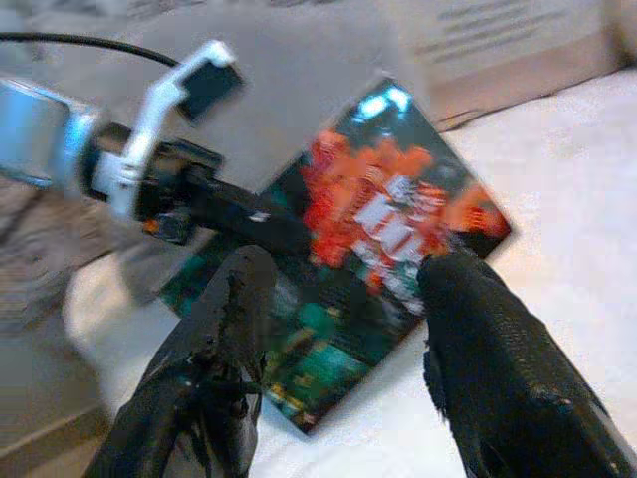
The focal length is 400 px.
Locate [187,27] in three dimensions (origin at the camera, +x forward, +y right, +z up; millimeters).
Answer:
(366, -118, 192)

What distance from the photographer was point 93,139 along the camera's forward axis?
0.758 ft

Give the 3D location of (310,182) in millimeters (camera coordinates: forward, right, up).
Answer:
(270, -5, 36)

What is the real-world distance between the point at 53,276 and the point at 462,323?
49.0 cm

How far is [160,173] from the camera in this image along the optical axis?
235mm

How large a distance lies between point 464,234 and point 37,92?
0.273 m

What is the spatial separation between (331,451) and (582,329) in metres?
0.238

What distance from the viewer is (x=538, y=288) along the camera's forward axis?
383mm

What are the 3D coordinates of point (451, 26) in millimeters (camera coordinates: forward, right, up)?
(662, 221, 348)

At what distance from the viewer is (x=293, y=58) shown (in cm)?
39.8

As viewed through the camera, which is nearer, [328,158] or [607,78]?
[328,158]

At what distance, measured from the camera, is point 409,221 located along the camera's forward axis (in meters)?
0.276

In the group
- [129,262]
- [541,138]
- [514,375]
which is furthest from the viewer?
[541,138]

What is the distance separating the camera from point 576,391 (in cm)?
5.7

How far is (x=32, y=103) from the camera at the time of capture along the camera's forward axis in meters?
0.218

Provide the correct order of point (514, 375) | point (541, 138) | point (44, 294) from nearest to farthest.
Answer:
point (514, 375) < point (44, 294) < point (541, 138)

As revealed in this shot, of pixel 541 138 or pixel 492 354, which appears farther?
pixel 541 138

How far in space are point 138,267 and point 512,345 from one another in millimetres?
363

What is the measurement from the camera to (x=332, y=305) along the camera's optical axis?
277 mm

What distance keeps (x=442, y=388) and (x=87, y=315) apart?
404 mm

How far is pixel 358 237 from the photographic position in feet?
0.900

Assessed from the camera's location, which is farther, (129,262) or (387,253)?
(129,262)

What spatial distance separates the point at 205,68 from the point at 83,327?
0.291 m
